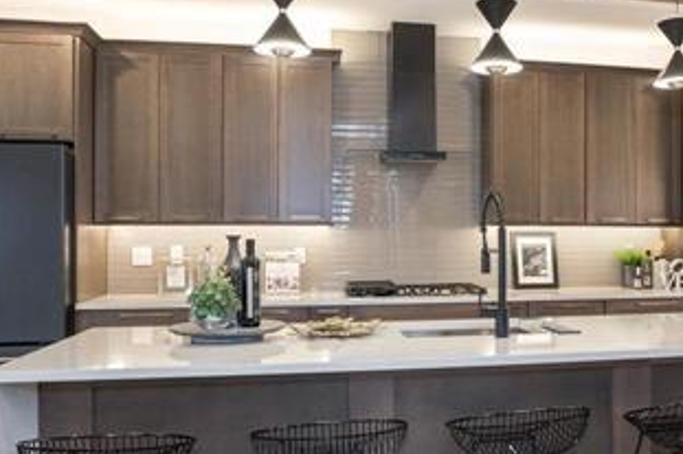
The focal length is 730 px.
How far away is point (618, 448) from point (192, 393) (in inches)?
62.4

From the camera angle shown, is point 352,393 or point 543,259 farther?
point 543,259

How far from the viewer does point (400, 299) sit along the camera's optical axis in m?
4.62

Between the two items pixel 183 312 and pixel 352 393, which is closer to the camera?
pixel 352 393

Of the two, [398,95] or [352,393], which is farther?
[398,95]

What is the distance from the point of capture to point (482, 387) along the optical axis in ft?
8.76

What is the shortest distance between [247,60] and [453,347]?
3.00 m

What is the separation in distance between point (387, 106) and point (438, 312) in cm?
150

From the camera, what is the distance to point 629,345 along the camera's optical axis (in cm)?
248

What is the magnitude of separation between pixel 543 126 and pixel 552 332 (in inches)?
97.4

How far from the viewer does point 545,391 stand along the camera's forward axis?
2.69 metres

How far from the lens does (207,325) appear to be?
9.30 feet

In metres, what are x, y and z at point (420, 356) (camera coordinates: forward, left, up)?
(2.39, -0.27, -0.43)

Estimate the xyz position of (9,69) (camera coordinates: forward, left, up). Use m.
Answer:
(4.56, 1.86, 0.91)

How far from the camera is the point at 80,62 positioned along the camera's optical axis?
463 cm

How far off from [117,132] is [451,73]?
2274 mm

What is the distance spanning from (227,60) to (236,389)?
9.28 feet

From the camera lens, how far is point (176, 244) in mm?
5178

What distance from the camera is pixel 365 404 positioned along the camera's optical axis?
262 cm

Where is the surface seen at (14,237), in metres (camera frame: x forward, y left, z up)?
(4.40, 1.77, -0.06)

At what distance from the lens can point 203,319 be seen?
9.35 feet
